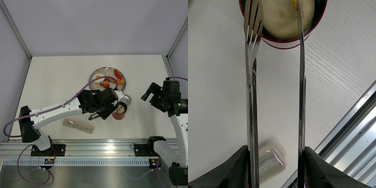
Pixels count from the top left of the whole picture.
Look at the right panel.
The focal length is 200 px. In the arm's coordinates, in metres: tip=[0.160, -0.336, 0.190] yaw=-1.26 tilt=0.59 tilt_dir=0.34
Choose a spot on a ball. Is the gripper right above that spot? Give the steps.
Ball: at (279, 18)
Spot straight below the gripper: (280, 105)
Gap right in the image ~ -0.002 m
Gap up in the image ~ 0.106 m
Image right, in the arm's axes = (cos(yaw), sin(yaw)) = (cos(-1.26), sin(-1.26)) = (0.306, -0.952)
Image up, in the arm's axes = (-sin(yaw), cos(yaw)) = (0.952, 0.306)
Move = gap right * image right + gap up * image up = -0.002 * (0.306, -0.952) + 0.106 * (0.952, 0.306) = (0.100, 0.034) m
New position = tip + move = (0.160, -0.336) + (0.100, 0.034) = (0.260, -0.302) m
Length of the move = sqrt(0.100**2 + 0.034**2) = 0.106 m
Lined up (within 0.02 m)? 0.106 >= 0.02, so no
